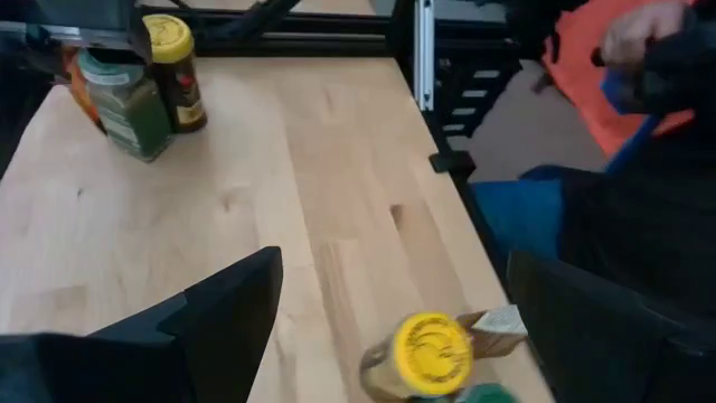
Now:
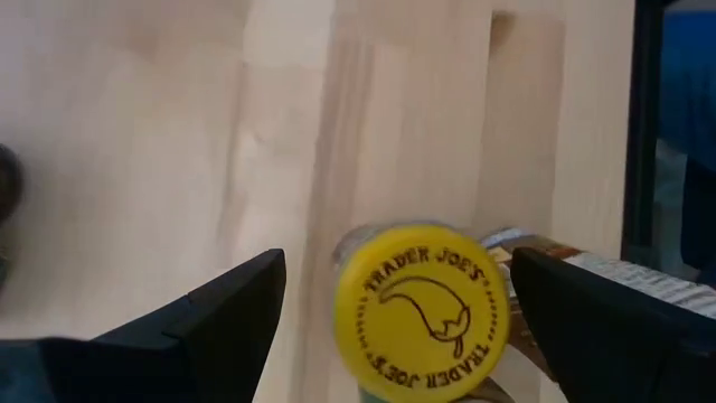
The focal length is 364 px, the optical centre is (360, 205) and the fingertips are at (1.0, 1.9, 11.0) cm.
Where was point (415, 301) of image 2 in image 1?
[429, 344]
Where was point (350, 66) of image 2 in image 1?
[328, 257]
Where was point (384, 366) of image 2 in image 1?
[432, 376]
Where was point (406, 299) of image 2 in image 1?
[425, 344]
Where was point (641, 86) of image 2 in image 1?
[477, 221]
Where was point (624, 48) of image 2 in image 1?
[460, 206]
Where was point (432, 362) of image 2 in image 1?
[446, 368]
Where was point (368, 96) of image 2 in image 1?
[344, 270]
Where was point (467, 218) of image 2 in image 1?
[422, 308]
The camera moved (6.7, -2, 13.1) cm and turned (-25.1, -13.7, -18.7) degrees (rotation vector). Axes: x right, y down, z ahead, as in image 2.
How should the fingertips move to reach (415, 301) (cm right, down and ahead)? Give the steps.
Same point in image 1: (429, 344)
Lens distortion: small
With the camera's turn undone = (429, 344) rotated by (25.1, 13.7, 18.7) degrees = (492, 212)
Shift in y = 212 - 301 = -89 px
Pixels from centre = 212 - 205 = 7 px
Depth = (focal length · move down - pixels from centre · move ahead) / shift = (364 · (-2) - 7 · 13.1) / (-89) = (-728 - 91.7) / (-89) = -819.7 / (-89) = 9.2 cm
Right of the camera = (x - centre x) · depth / focal length = (415 - 360) · 9.2 / 364 = 1.4 cm
Down from the camera = (y - centre y) · depth / focal length = (301 - 205) · 9.2 / 364 = 2.4 cm
Offset = (right, down, depth) - fingertips = (1.4, 2.4, 9.2) - (1.0, 1.9, 11.0) = (0.4, 0.5, -1.8) cm
Between the fingers? yes
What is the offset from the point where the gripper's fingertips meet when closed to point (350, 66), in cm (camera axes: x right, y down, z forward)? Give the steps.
Same point in image 1: (328, 257)
Lens distortion: small
With the camera's turn undone = (328, 257) rotated by (25.1, 13.7, 18.7) degrees = (427, 97)
Shift in x = 427 - 350 = 77 px
Pixels from centre = 427 - 360 = 67 px
Depth = (focal length · move right - pixels from centre · move ahead) / shift = (364 · 6.7 - 67 · 13.1) / 77 = (2438.8 - 877.7) / 77 = 1561.1 / 77 = 20.3 cm
Right of the camera = (x - centre x) · depth / focal length = (350 - 360) · 20.3 / 364 = -0.6 cm
Down from the camera = (y - centre y) · depth / focal length = (66 - 205) · 20.3 / 364 = -7.8 cm
Offset = (right, down, depth) - fingertips = (-0.6, -7.8, 20.3) - (1.0, 1.9, 11.0) = (-1.6, -9.7, 9.3) cm
Between the fingers? no
